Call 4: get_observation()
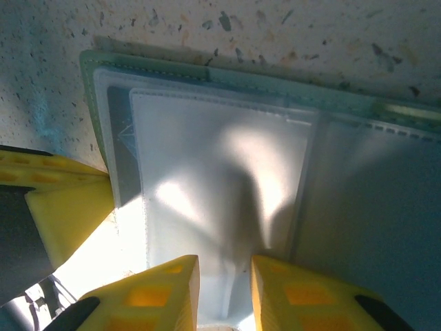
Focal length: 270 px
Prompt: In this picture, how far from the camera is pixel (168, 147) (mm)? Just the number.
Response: 90

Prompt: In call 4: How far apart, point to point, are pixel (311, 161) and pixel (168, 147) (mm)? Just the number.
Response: 46

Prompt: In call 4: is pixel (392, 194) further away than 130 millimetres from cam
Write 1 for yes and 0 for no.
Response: 0

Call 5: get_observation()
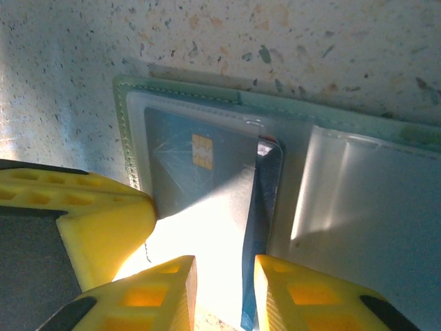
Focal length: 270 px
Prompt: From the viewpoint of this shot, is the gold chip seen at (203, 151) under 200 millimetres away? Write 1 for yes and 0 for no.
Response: 1

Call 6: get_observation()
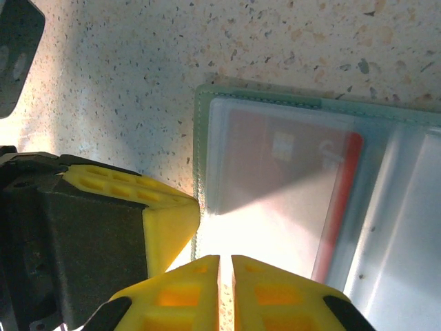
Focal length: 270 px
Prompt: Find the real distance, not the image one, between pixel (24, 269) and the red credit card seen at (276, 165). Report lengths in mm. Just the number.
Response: 105

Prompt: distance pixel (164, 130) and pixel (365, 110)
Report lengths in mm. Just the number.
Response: 108

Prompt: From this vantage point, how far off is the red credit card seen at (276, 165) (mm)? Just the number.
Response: 117

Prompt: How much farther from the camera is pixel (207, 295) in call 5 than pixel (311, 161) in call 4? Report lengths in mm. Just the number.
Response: 62

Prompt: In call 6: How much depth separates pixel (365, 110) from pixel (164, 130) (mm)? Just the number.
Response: 69

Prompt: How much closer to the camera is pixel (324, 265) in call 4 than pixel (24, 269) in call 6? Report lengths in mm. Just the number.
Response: 20

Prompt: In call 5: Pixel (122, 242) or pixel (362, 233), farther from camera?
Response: pixel (122, 242)

